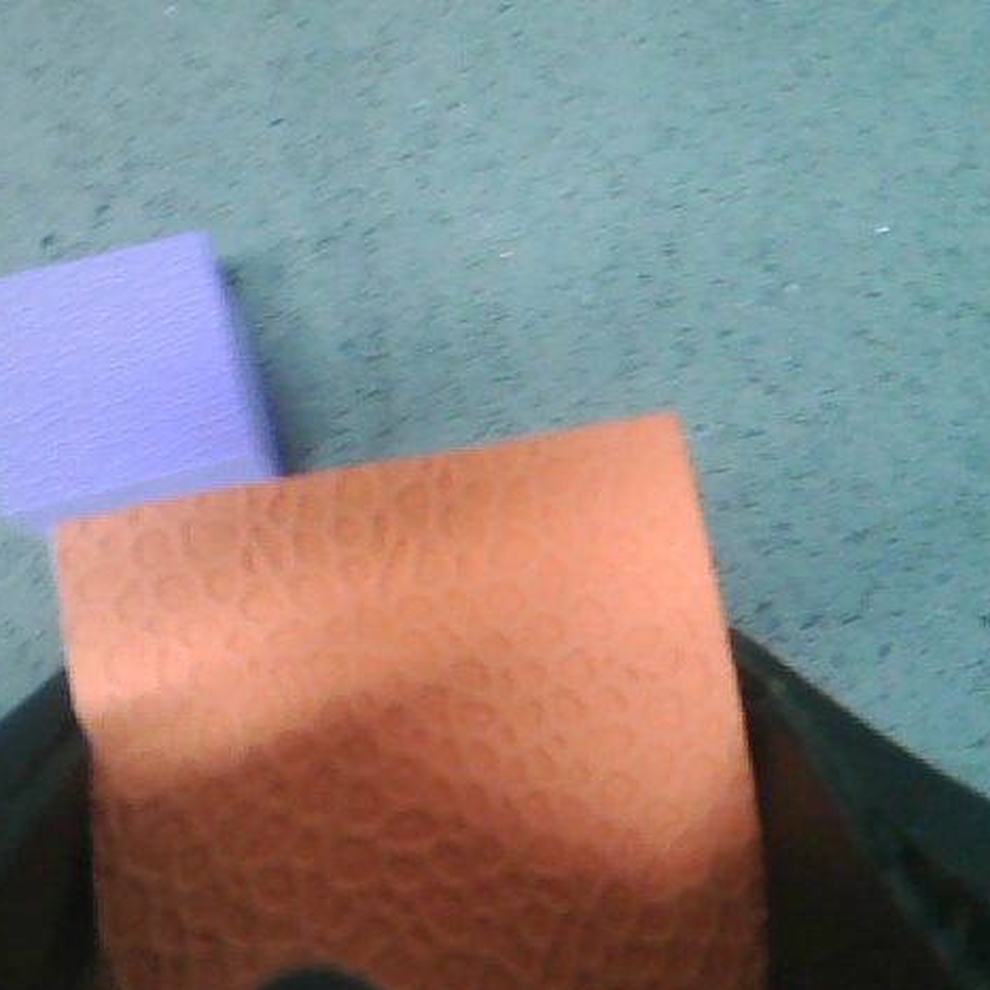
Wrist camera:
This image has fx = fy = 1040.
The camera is 28.8 centimeters above the table.
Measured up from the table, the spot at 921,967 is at 20.8 centimeters.
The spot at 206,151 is 0.0 centimeters above the table.
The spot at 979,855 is 21.0 centimeters above the table.
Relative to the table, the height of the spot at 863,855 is 20.4 centimeters.
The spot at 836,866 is 20.0 centimeters above the table.
